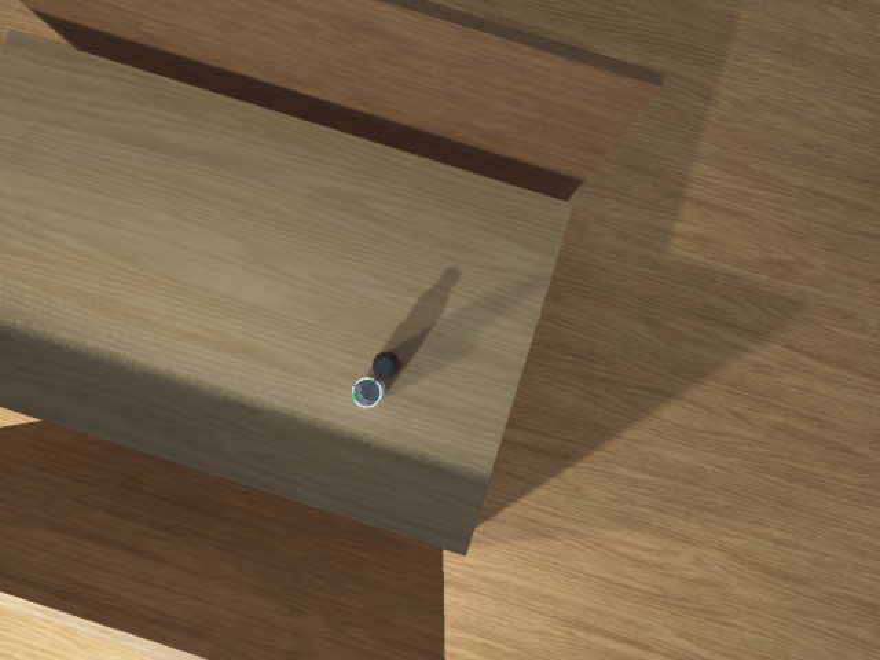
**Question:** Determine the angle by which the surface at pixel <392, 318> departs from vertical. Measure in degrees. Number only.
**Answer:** 90

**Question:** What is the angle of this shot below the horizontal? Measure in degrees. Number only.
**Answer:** 87

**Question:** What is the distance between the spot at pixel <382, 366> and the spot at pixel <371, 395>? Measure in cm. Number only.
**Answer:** 15.2

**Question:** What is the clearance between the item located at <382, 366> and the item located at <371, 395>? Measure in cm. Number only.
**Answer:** 0.9

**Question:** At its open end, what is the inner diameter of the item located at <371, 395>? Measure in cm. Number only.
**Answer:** 5.2

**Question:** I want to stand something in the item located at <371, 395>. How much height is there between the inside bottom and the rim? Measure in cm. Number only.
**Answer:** 8.9

